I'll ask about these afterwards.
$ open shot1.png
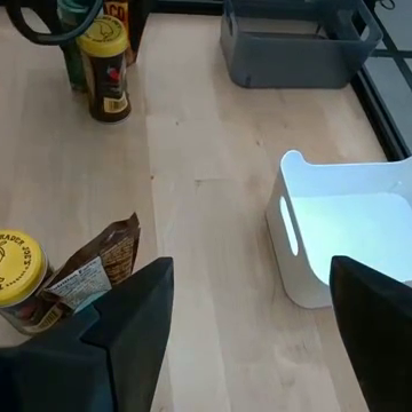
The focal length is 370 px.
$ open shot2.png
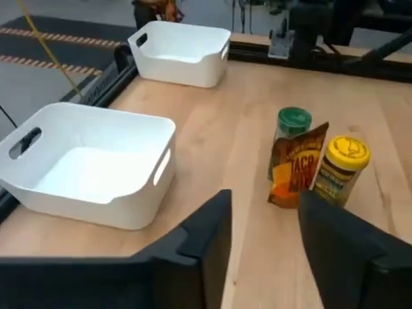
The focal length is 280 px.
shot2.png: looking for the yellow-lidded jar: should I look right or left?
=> Right
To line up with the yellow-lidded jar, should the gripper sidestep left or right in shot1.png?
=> Left
